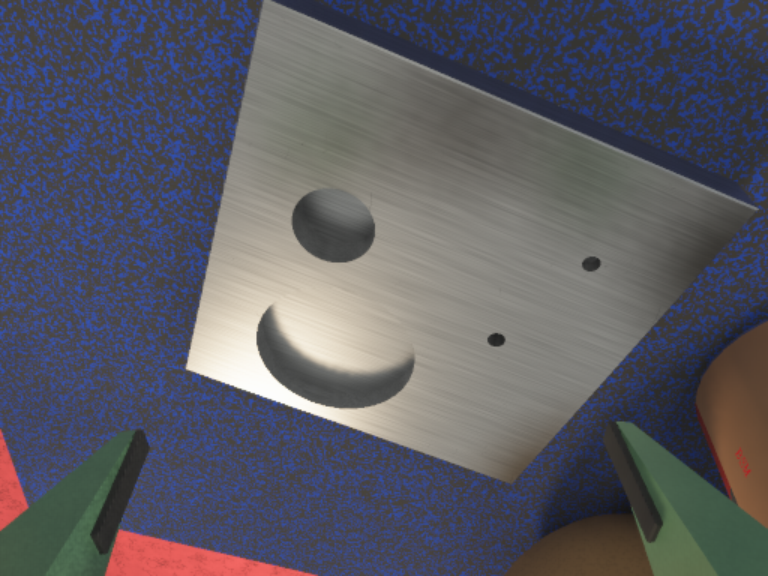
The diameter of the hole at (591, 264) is 0.5 cm.
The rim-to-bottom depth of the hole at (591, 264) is 0.4 cm.
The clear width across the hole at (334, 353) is 5.3 cm.
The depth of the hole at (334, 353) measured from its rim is 0.7 cm.
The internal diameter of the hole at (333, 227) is 2.4 cm.
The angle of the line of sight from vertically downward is 37 degrees.
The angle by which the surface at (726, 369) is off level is 90 degrees.
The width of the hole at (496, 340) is 0.5 cm.
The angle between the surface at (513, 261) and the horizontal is 0 degrees.
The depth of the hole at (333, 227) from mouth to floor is 1.2 cm.
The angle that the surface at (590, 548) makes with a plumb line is 25 degrees.
